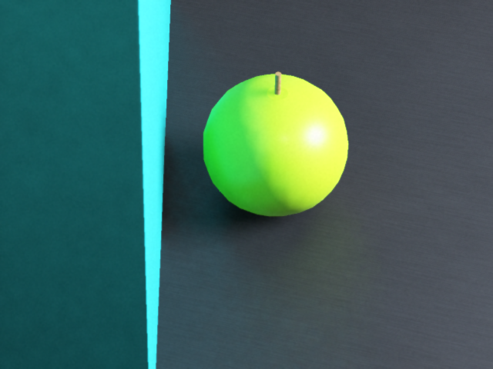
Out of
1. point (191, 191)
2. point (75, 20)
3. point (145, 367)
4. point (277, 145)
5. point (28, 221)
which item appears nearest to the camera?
point (75, 20)

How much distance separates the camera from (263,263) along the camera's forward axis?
0.691 m

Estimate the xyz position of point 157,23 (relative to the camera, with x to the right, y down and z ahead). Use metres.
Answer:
(-0.034, -0.061, 0.633)

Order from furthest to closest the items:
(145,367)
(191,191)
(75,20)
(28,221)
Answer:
(191,191)
(145,367)
(28,221)
(75,20)

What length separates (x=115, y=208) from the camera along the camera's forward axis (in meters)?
0.522

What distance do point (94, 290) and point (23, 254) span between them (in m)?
0.027

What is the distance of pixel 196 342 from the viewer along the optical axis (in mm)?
657

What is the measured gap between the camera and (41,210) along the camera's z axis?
522 millimetres

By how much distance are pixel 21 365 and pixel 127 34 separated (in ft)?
0.482

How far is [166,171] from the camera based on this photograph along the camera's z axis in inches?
28.86

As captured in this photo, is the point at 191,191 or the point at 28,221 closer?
the point at 28,221

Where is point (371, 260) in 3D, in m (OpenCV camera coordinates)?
(0.052, 0.032, 0.694)

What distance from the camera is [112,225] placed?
1.727 ft

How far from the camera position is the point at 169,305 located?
67.2cm

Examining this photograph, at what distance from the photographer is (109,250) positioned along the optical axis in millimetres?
534

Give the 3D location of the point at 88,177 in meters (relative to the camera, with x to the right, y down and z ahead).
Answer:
(-0.049, -0.002, 0.513)

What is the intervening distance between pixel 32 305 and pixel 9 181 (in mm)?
55

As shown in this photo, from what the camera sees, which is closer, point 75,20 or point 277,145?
point 75,20

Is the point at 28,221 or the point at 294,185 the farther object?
the point at 294,185

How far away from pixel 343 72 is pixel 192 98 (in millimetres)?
74

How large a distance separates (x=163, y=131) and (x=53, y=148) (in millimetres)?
225

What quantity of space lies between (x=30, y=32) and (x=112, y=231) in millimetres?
81

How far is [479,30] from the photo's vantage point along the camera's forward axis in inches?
32.16
